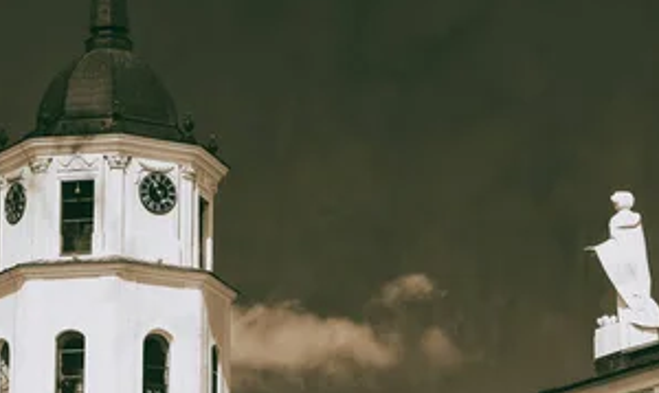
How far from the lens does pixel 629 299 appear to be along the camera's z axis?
64.5 m

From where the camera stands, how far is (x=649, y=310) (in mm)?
64216

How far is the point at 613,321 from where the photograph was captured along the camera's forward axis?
212 ft

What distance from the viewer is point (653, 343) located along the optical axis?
63054 mm

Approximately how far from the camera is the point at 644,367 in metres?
61.4
